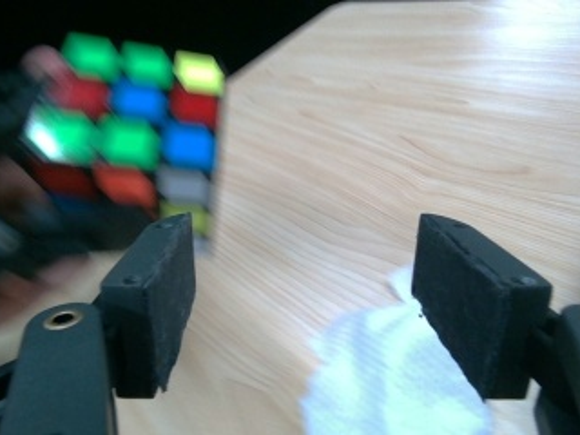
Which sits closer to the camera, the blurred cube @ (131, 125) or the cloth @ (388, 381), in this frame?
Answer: the blurred cube
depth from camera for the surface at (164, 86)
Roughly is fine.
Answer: approx. 0.15m
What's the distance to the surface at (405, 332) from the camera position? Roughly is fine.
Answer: approx. 0.21m
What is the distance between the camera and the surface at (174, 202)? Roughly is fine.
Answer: approx. 0.14m
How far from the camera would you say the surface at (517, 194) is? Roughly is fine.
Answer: approx. 0.25m
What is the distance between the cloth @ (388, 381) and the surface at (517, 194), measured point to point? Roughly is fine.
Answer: approx. 0.14m
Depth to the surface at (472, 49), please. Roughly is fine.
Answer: approx. 0.38m
